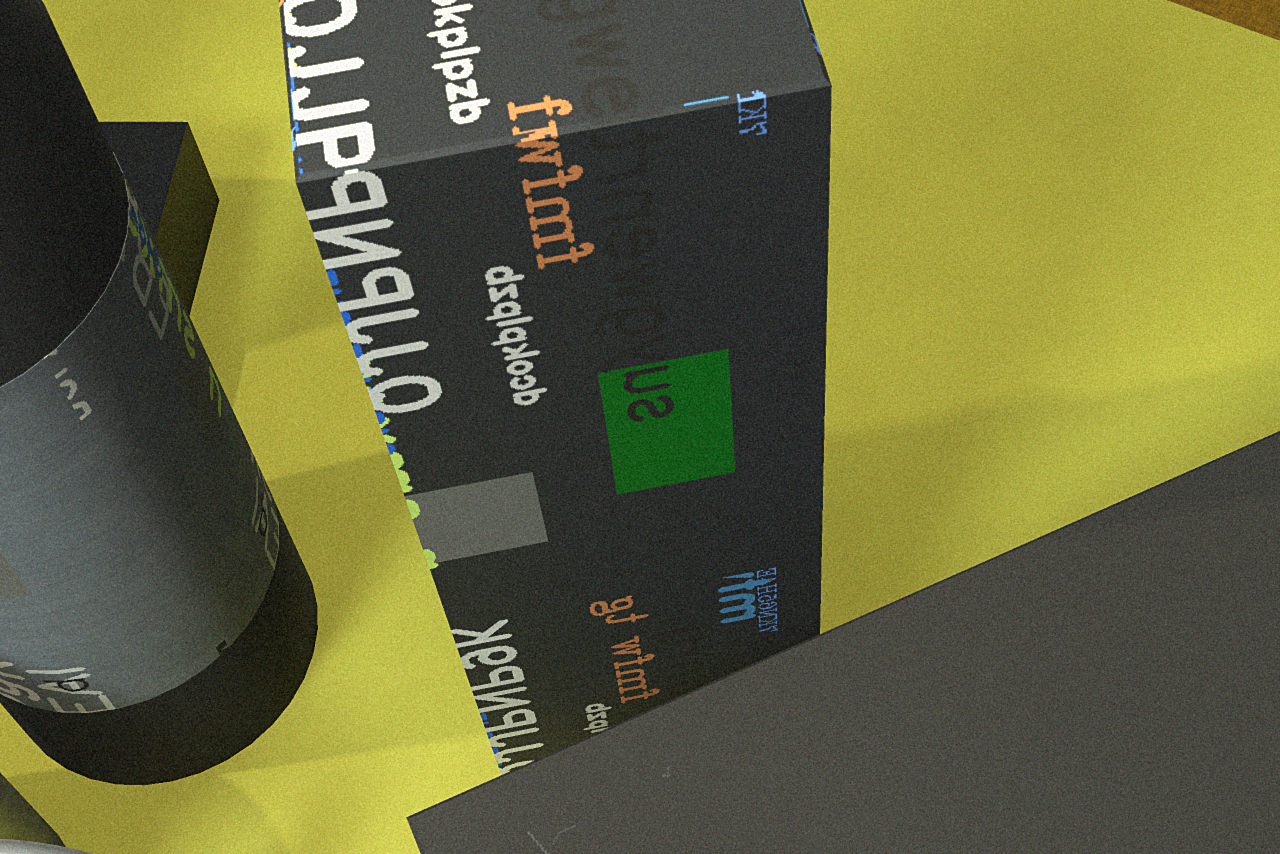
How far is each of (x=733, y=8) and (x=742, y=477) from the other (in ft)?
0.322

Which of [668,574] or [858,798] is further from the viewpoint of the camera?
[668,574]

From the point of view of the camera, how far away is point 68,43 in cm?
55.9

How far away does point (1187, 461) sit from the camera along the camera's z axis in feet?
1.467

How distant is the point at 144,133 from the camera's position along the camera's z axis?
0.488m

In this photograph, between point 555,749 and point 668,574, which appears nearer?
point 668,574

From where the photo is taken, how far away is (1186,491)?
1.167 feet

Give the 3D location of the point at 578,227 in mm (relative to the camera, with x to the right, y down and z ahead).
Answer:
(-9, -29, 261)

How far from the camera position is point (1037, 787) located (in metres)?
0.324

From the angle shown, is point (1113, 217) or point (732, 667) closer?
point (732, 667)

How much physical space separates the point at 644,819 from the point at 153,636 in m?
0.113

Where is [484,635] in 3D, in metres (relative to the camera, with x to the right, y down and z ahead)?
(-0.031, 0.041, 0.357)

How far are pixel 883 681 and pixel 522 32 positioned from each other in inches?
5.75

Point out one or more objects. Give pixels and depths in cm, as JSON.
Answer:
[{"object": "box", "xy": [584, 326], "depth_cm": 28.1}]

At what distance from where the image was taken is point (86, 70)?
552 mm

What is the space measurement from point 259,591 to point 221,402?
4.9 centimetres

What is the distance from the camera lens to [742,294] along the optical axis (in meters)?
0.281

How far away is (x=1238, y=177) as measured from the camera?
0.496 m
